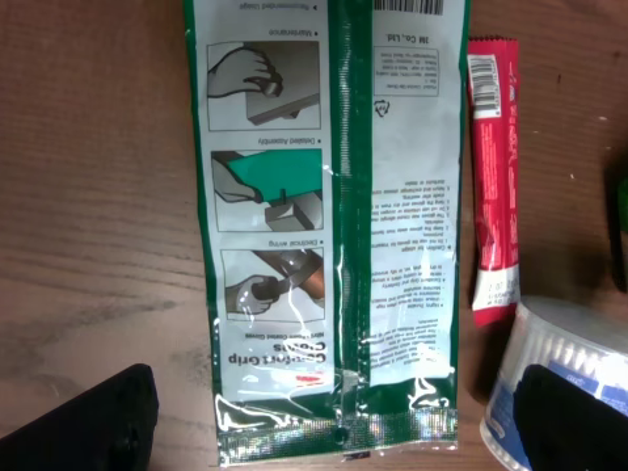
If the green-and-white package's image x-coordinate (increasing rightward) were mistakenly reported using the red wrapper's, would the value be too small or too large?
Too large.
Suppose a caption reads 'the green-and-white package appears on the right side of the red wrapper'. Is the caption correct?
No.
